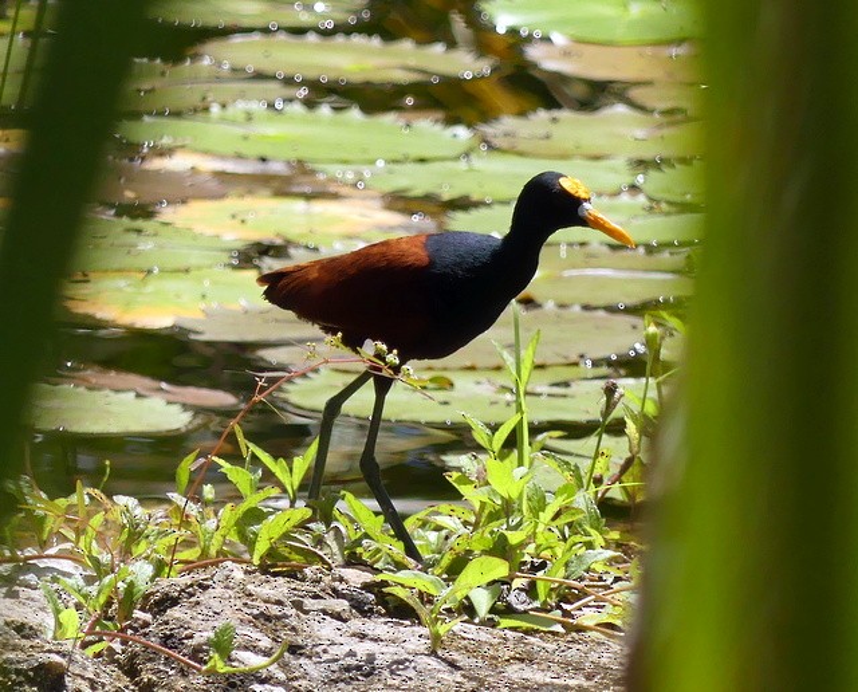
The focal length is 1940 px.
Camera-to-bird range? (in mm)
Answer:
883
Would you say the spot at pixel 845,584 is behind the spot at pixel 468,518, depth-wise, from the camera's view?
Answer:
no
Let me know the depth of the spot at pixel 744,54. (in mm)
Answer:
383
Give me the range from the camera to the spot at pixel 719,539. (in mm)
Answer:
386
How much is the distance from the bird at 424,301 to the spot at pixel 845,584? (in mm)
Answer:
510
